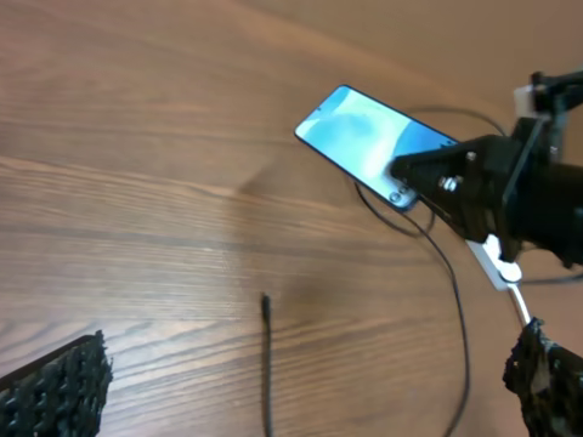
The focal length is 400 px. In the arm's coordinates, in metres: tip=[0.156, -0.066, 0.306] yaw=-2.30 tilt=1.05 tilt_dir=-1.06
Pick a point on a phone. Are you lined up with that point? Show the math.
Phone: at (357, 131)
Where the gripper would land if lowered straight down: (118, 411)
Gap right in the image: about 0.133 m
Gap up in the image: about 0.228 m
Image right, in the arm's axes = (cos(yaw), sin(yaw)) = (cos(-2.30), sin(-2.30)) = (-0.666, -0.746)
Image up, in the arm's axes = (-sin(yaw), cos(yaw)) = (0.746, -0.666)
Move = gap right * image right + gap up * image up = 0.133 * (-0.666, -0.746) + 0.228 * (0.746, -0.666) = (0.082, -0.251) m
Target = tip + move = (0.156, -0.066) + (0.082, -0.251) = (0.238, -0.317) m
Length of the move = sqrt(0.082^2 + (-0.251)^2) = 0.264 m
Lined up (within 0.02 m)? 0.264 >= 0.02, so no
